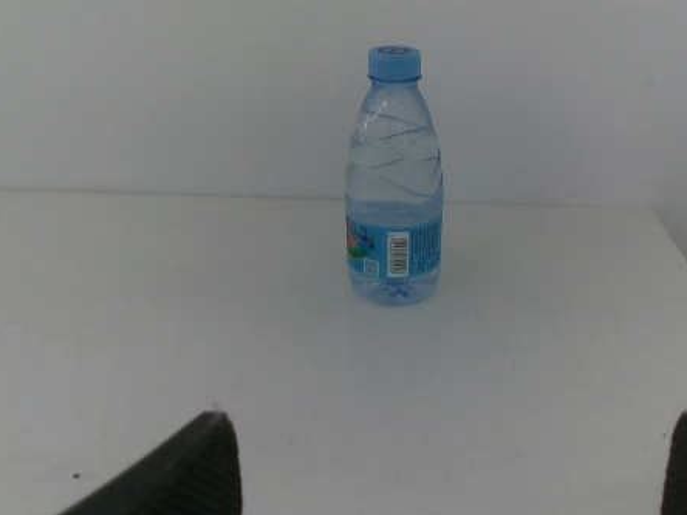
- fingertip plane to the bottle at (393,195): 335 millimeters
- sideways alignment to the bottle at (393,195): 21 millimeters left
